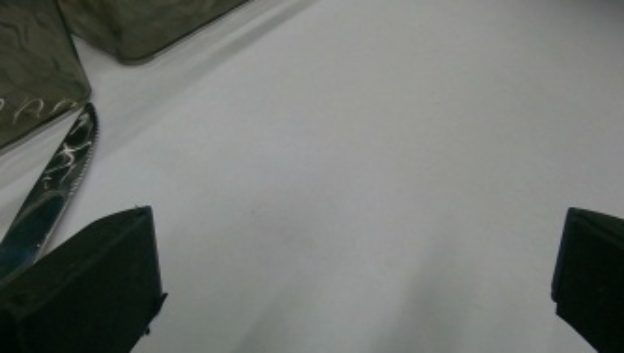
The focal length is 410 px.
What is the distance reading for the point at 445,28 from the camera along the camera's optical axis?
0.874 ft

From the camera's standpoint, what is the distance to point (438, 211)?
0.547ft

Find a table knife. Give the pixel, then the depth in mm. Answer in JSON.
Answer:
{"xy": [43, 202], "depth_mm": 148}

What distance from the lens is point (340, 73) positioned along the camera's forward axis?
222 mm

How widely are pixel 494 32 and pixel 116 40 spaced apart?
0.748 ft

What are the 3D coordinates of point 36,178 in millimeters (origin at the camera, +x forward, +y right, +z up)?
(159, -107, -1)

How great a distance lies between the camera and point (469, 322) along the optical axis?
0.447ft

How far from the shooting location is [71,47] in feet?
0.559

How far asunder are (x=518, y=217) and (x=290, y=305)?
104 mm

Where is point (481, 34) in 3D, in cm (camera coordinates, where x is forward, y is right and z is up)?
(26.7, 11.1, 9.3)

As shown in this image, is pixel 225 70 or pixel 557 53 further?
pixel 557 53

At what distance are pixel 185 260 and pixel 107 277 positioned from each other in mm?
74

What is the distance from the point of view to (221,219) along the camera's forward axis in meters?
0.154

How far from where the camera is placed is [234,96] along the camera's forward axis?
0.661 feet

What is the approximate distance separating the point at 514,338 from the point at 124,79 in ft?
0.663

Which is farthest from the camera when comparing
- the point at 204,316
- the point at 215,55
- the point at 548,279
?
the point at 215,55

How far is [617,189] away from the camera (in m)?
0.186

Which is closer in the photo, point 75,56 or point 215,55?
point 75,56
